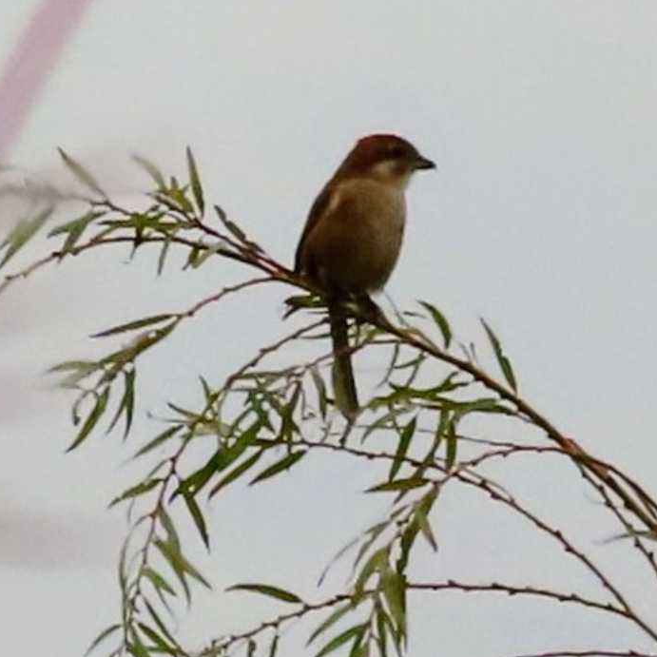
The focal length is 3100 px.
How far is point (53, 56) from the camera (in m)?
2.081
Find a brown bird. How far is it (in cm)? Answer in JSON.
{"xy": [356, 241], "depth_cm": 200.3}
